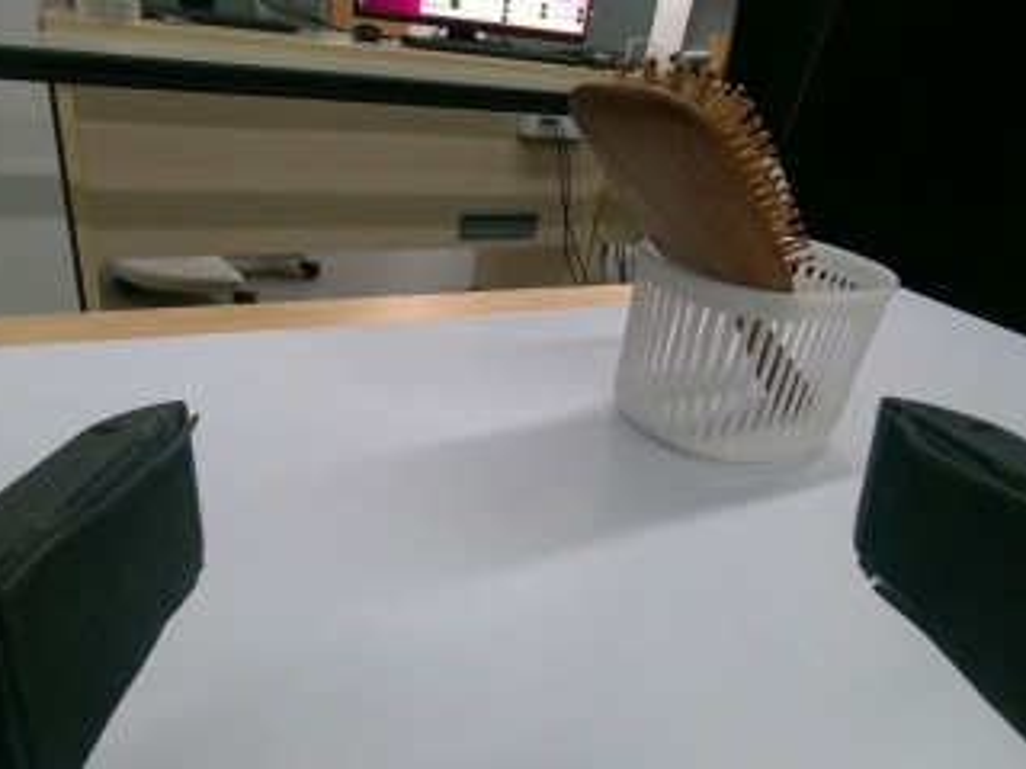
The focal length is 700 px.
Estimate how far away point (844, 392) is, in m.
0.36
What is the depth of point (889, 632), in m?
0.26
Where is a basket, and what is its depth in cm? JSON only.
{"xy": [742, 357], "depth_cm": 32.2}
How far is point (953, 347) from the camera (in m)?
0.56
